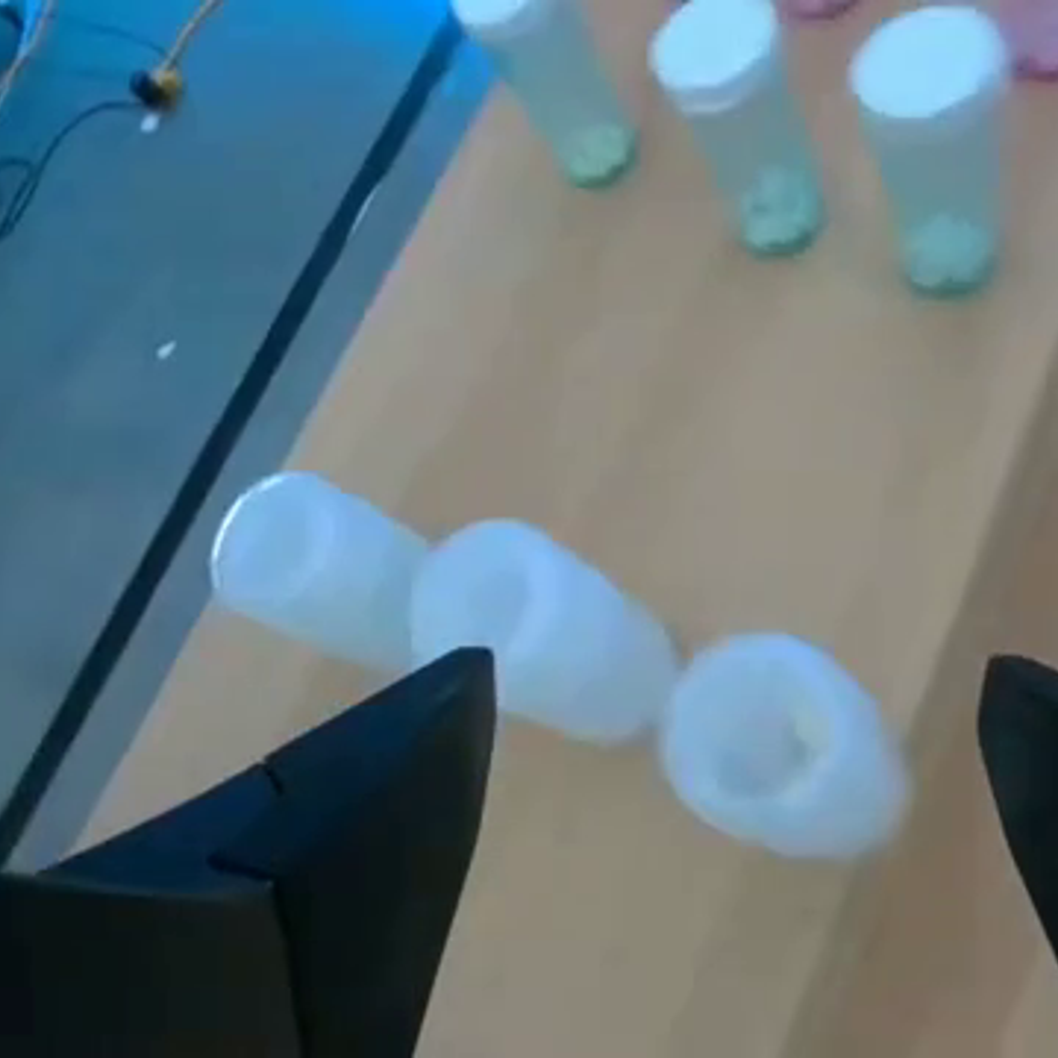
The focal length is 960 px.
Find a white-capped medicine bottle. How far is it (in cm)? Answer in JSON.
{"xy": [930, 72], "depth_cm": 17.4}
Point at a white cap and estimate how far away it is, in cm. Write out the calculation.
Location: (721, 77)
Edges: (650, 57), (780, 57)
Apparent size = 780 - 650 = 130 px
True size ≈ 2.7 cm
Depth = focal length * true size / apparent size = 960 * 2.7 / 130 = 19.9 cm
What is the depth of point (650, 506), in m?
0.233
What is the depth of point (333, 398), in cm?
28.3
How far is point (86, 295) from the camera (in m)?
2.029
